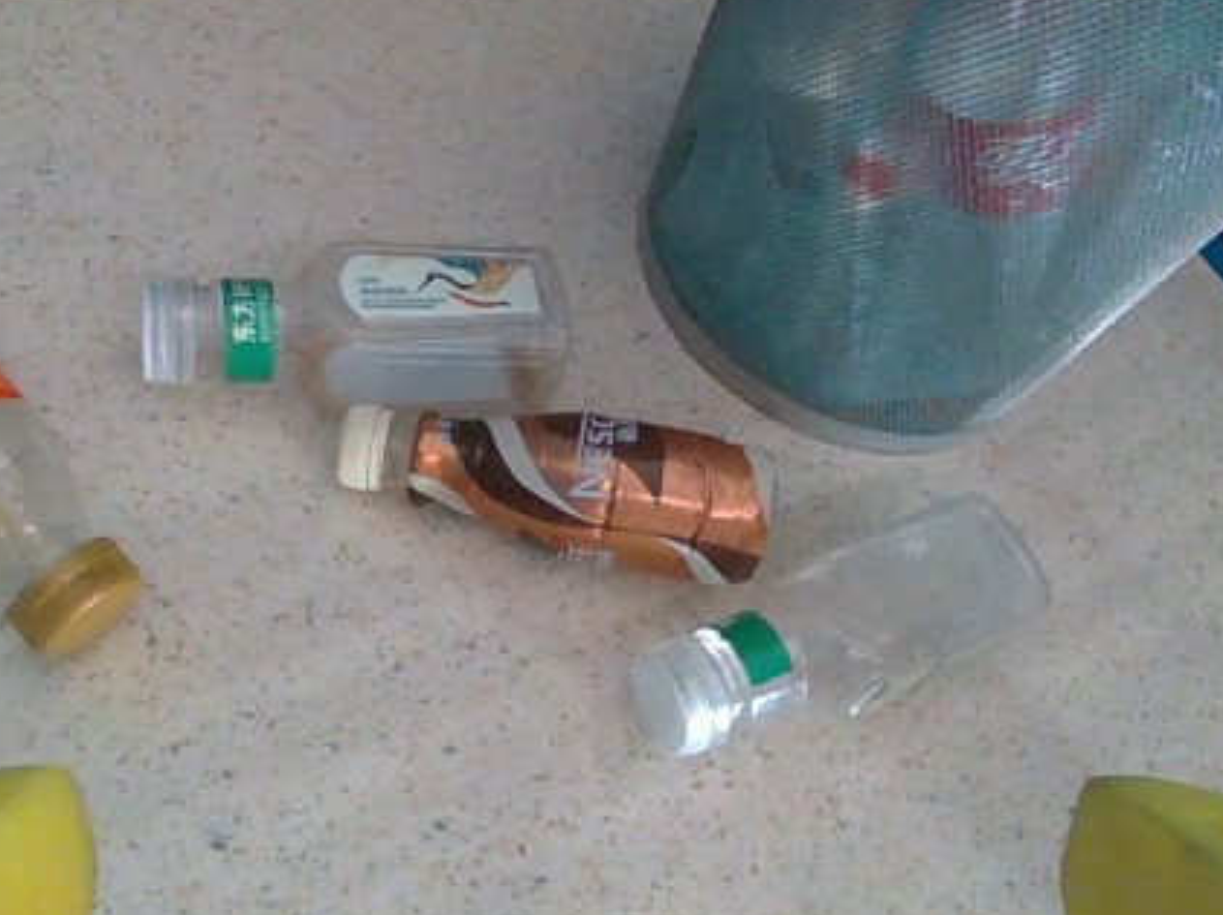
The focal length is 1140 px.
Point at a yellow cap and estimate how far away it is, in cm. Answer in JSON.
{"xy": [88, 588], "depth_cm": 35.6}
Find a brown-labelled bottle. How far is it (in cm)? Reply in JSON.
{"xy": [631, 495], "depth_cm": 41.2}
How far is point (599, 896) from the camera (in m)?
0.38
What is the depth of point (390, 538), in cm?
43.8
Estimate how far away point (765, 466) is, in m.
0.42
